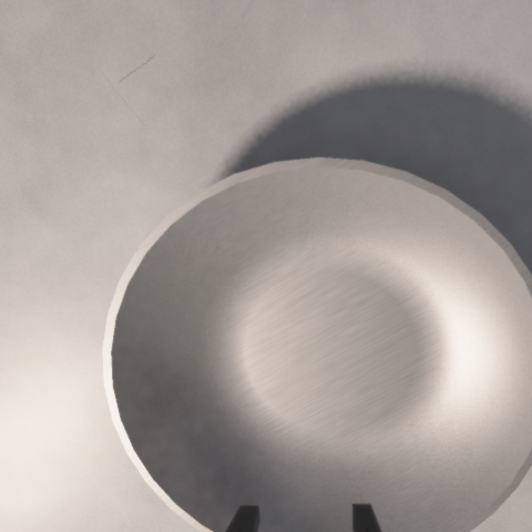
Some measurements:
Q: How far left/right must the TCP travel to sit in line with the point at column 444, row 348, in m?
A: 0.047m to the right
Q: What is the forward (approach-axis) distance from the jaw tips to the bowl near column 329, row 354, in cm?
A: 10.3cm
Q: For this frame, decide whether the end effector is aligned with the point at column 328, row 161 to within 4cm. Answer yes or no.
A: No
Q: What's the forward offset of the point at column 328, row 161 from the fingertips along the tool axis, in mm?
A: 76mm
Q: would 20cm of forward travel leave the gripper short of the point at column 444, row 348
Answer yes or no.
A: No
